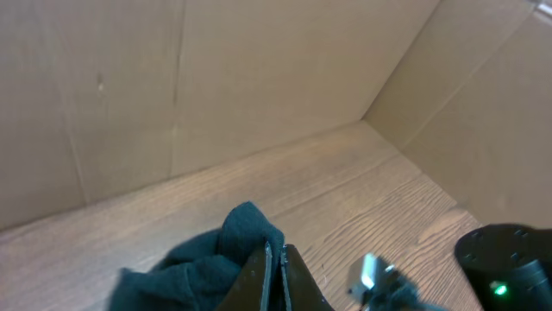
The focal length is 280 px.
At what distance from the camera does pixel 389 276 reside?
240mm

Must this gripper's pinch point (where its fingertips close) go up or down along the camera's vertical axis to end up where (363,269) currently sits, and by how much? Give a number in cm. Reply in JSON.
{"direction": "down", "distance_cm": 6.1}

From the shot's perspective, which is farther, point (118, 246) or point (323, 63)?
point (323, 63)

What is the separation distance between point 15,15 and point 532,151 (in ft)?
3.026

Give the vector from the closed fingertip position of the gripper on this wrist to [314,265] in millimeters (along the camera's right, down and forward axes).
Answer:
(71, 172, 430)

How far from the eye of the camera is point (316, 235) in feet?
1.884

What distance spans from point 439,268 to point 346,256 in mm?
231

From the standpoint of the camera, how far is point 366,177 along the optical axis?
754 mm

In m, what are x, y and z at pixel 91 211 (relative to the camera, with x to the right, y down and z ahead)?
(-0.313, 0.093, 0.469)

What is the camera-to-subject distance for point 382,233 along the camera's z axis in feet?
2.076

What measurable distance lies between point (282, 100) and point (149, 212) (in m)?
0.340

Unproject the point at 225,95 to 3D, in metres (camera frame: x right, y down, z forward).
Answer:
(-0.089, -0.105, 0.484)

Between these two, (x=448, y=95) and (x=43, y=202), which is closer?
(x=43, y=202)

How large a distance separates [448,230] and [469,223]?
0.327 ft

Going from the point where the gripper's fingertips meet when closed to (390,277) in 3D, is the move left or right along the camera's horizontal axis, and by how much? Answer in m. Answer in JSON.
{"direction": "right", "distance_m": 0.098}

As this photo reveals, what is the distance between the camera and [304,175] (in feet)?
2.251

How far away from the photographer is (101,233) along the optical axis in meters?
0.448

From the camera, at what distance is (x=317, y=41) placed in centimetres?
52.5

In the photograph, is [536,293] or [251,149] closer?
[536,293]

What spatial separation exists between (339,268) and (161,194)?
36.8cm

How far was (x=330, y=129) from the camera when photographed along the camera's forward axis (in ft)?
2.823

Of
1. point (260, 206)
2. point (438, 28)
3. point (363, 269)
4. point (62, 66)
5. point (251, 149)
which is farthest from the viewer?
point (438, 28)

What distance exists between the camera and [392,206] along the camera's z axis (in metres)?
0.710

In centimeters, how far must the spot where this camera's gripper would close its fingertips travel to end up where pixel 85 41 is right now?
32.4

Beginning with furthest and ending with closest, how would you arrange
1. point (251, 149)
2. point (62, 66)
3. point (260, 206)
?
point (251, 149)
point (260, 206)
point (62, 66)

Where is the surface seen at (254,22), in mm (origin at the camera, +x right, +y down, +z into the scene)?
(-33, -196, 408)

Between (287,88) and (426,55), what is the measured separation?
44.8 cm
